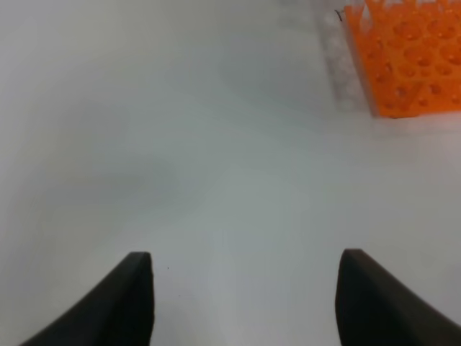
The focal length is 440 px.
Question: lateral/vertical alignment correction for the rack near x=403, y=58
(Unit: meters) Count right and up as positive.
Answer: [0.166, 0.012]

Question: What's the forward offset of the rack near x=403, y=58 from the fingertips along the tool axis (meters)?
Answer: 0.343

